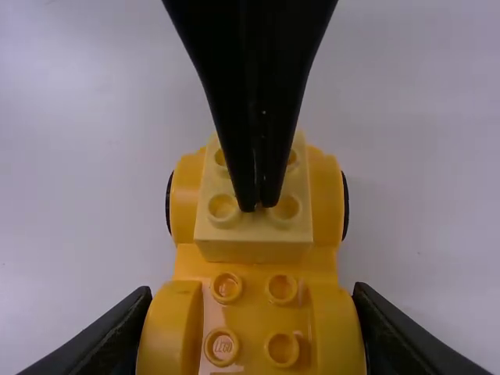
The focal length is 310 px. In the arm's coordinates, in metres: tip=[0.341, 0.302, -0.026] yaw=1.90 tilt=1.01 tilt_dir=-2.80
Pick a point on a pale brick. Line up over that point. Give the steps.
Pale brick: at (254, 233)
Where the gripper would land: (253, 303)
Offset right in the picture ≈ 0.001 m
Offset up in the picture ≈ 0.013 m
Picture right, in the arm's axes = (cos(yaw), sin(yaw)) = (cos(1.90), sin(1.90)) = (-0.323, 0.946)
Picture up, in the arm's axes = (-sin(yaw), cos(yaw)) = (-0.946, -0.323)
Move = offset right × picture right + offset up × picture up = 0.001 × (-0.323, 0.946) + 0.013 × (-0.946, -0.323) = (-0.013, -0.003) m
Goal = tip + move = (0.341, 0.302) + (-0.013, -0.003) = (0.328, 0.299) m
Distance to move = √((-0.013)² + (-0.003)²) = 0.013 m
Lined up already (within 0.02 m)? 0.013 < 0.02, so yes
